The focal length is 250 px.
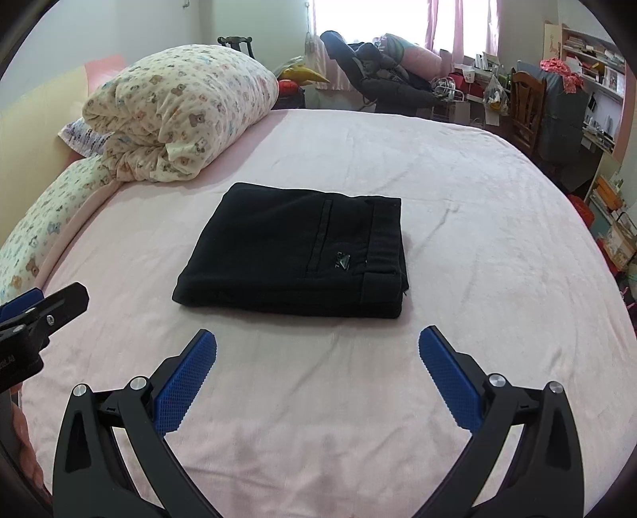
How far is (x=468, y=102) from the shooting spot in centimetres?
127.1

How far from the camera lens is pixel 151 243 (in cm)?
38.2

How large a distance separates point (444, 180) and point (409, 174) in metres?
0.091

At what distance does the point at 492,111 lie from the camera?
122.3cm

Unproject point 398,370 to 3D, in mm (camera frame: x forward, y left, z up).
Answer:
(234, -86, -119)

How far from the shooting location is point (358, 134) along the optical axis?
0.688 meters

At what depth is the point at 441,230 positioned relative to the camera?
38.7cm

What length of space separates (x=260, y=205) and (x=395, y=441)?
35.7 centimetres

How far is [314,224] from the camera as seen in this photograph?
1.095 feet

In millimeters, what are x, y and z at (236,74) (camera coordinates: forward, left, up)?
(543, 242, 549)

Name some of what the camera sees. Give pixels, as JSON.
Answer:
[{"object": "wooden chair", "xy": [526, 107]}]

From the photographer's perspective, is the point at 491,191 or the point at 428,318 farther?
the point at 491,191

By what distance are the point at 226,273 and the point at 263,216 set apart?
0.352ft

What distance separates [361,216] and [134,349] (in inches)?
14.52

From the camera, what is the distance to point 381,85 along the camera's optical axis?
3.461 ft

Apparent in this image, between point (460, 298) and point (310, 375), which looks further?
point (460, 298)

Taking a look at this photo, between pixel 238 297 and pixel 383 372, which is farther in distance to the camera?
pixel 238 297

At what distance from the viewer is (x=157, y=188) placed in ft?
1.676
